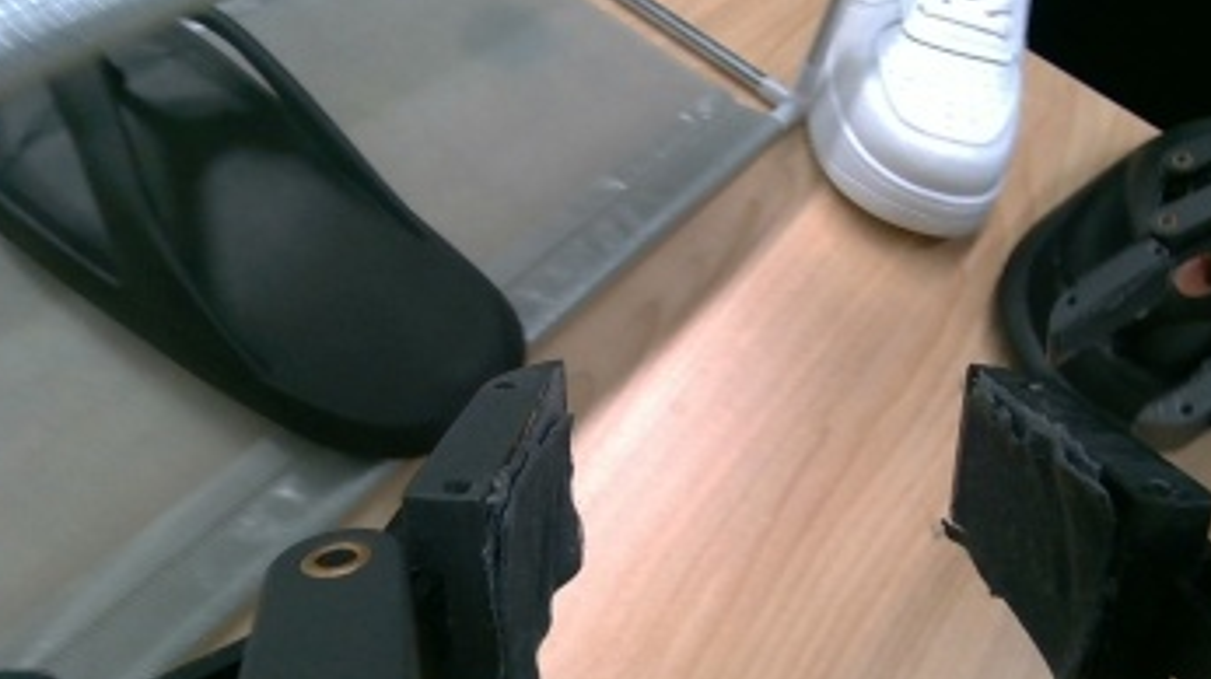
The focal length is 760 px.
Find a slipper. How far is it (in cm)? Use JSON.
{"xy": [166, 173], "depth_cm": 28.4}
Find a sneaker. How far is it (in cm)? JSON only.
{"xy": [915, 120], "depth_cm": 35.2}
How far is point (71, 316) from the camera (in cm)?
28.3
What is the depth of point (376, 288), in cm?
27.8
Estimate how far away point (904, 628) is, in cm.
29.4
